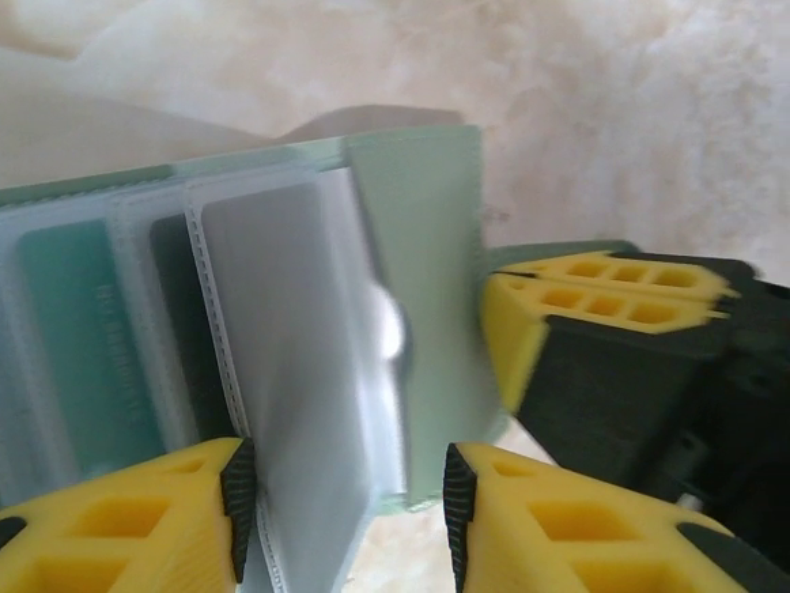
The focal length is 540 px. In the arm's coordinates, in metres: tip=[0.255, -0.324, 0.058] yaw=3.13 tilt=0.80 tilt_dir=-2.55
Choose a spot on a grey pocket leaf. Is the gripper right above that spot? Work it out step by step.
Grey pocket leaf: pixel (301, 348)
Where the gripper would land: (261, 424)
Error right in the picture ≈ 0.014 m
Error up in the picture ≈ 0.014 m
Picture right, in the arm's axes = (cos(yaw), sin(yaw)) = (cos(3.13), sin(3.13)) = (-1.000, 0.012)
Picture up, in the arm's axes = (-sin(yaw), cos(yaw)) = (-0.012, -1.000)
Move = error right × picture right + error up × picture up = 0.014 × (-1.000, 0.012) + 0.014 × (-0.012, -1.000) = (-0.014, -0.014) m
Goal = tip + move = (0.255, -0.324) + (-0.014, -0.014) = (0.241, -0.338) m
Length of the move = √((-0.014)² + (-0.014)²) = 0.01980 m
Lined up (within 0.02 m)? 0.01980 < 0.02, so yes
